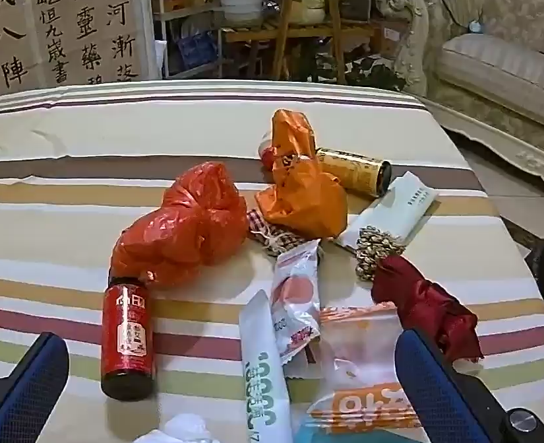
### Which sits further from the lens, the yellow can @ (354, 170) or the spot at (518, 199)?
the spot at (518, 199)

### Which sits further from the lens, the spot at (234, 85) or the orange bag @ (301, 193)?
the spot at (234, 85)

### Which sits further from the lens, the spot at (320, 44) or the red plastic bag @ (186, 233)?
the spot at (320, 44)

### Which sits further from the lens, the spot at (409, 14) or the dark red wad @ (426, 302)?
the spot at (409, 14)

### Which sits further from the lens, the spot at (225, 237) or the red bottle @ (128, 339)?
the spot at (225, 237)

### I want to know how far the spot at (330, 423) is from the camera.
137 mm

